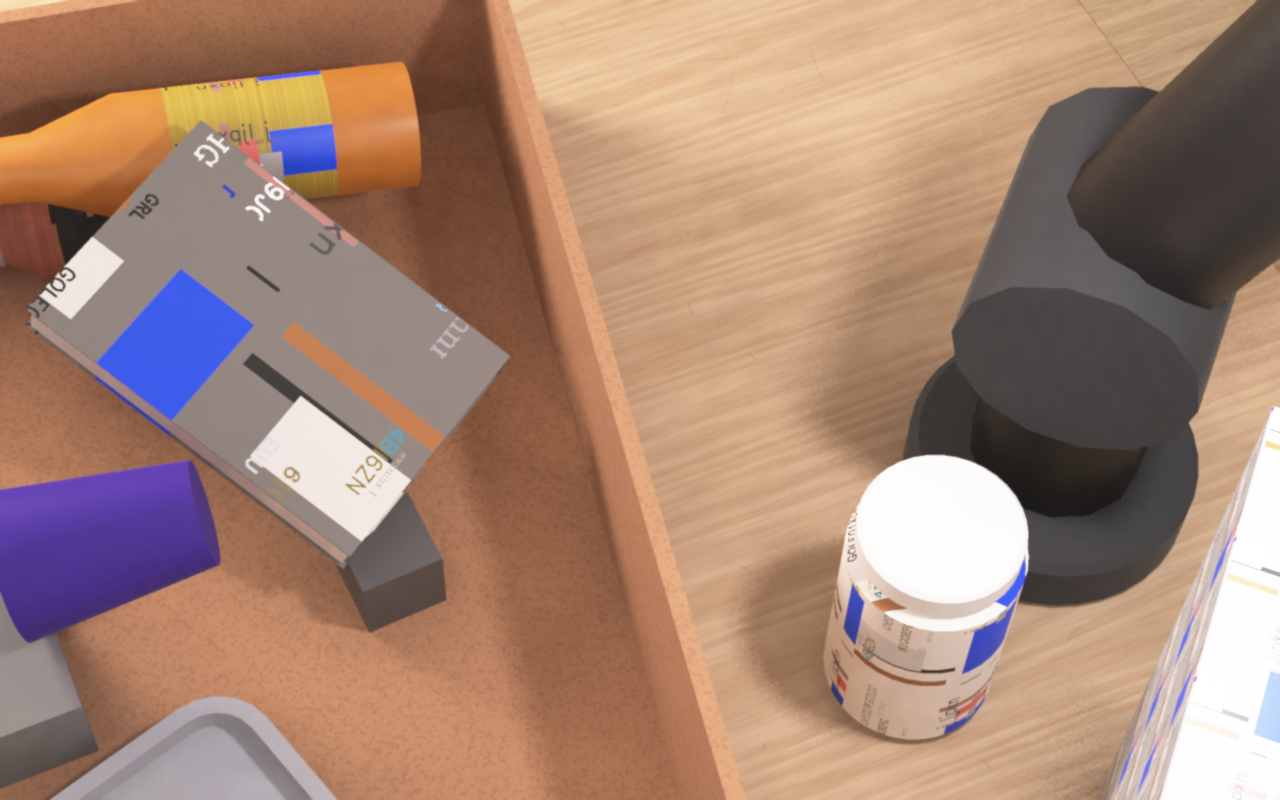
Quick one: depth of the block at pixel [395, 569]? Answer in centimetres.

103.5

what is distance of the jar at pixel [925, 596] to the camera
Answer in centimetres.

93.6

In this picture, how far from the camera is the spot at [542, 355]? Answer in centimetres.

114.6

In this picture, how far from the camera is the spot at [240, 750]? Answer in centimetres.

101.9

If I'm looking through this camera, how far away is the book at pixel [267, 342]? Answer in centimetres.

104.0

